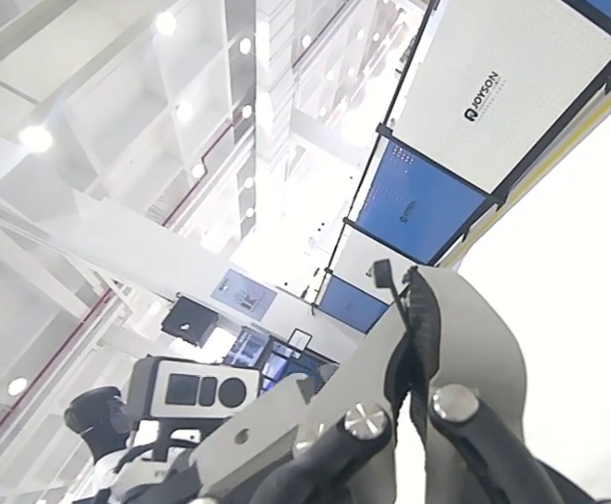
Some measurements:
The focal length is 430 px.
1. What's the camera depth reading for point x=274, y=220? A rough figure will do. Tell me briefly.
598 centimeters.
2. Is point x=21, y=251 less than 1000 centimeters out from the lens? (yes/no)
Yes
3. If I'm looking through this camera, how far away is point x=495, y=501? A rough figure will do. Answer in a sentence.
It's roughly 6 centimeters from the lens.
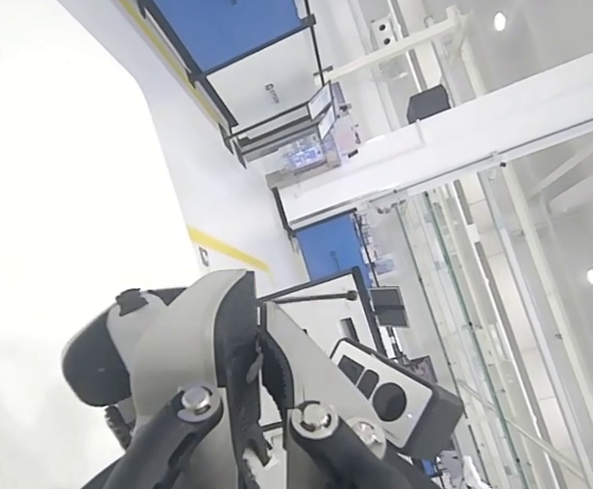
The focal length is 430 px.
4. What's the camera depth reading for point x=567, y=413? A rough figure will do. Tell me briefly.
427 centimeters.
5. Is point x=480, y=368 less than 600 centimeters out from the lens? (yes/no)
Yes
6. If I'm looking through this camera, how far away is point x=436, y=164? A rough figure will do. Answer in a sentence.
It's roughly 317 centimeters from the lens.
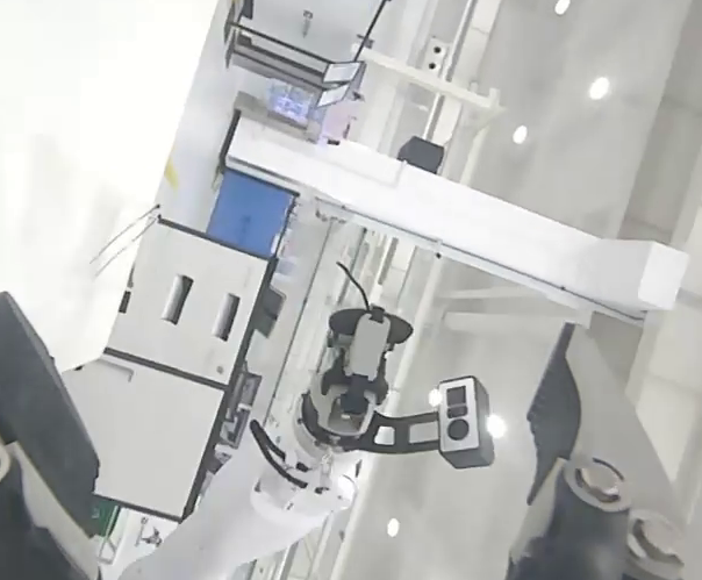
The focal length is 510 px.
7. What's the camera depth reading for point x=443, y=287? A rough figure will do. Tell me briefly.
473 centimeters.
8. Is point x=270, y=0 less than 100 centimeters out from the lens? (yes/no)
No
9. If I'm looking through this camera, how far away is point x=473, y=346? A rough figure will do. Answer in a sentence.
It's roughly 427 centimeters from the lens.
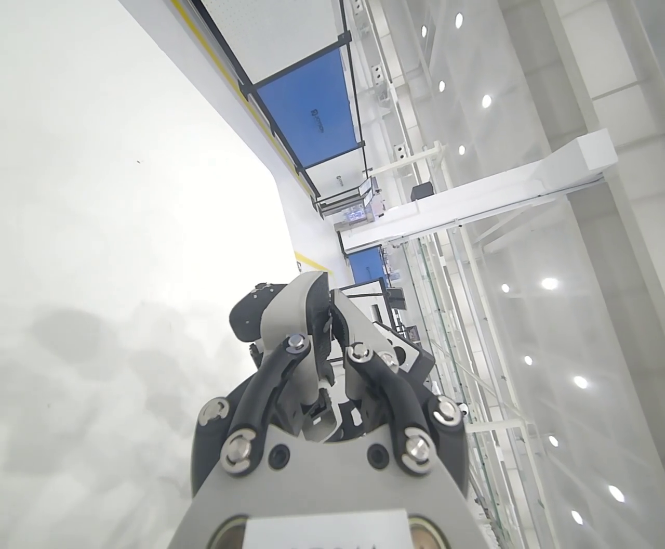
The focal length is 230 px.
10. What's the camera depth reading for point x=489, y=16? A rough figure will do. Tell me briefly.
271 centimeters.
11. Is point x=592, y=112 less than 90 centimeters out from the lens? (yes/no)
No
12. If I'm looking through this camera, how far away is point x=125, y=12? A rough figure will do. Answer in a sentence.
It's roughly 26 centimeters from the lens.
